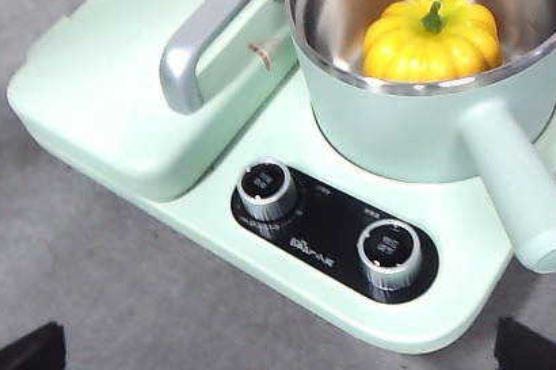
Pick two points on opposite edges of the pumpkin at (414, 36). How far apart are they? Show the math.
Physical size ≈ 7.6 cm
Opposite edges: (364, 36), (498, 36)
Size in pixels = 498 − 364 = 134 px
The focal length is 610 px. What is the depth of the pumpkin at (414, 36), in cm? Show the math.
Distance = focal length × physical size / size in pixels = 610 × 7.6 / 134 = 34.6 cm
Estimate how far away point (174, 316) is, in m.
0.41
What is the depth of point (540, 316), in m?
0.36
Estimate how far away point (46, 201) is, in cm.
48.9
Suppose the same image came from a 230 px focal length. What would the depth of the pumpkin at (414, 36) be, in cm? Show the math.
Distance = focal length × physical size / size in pixels = 230 × 7.6 / 134 = 13.0 cm
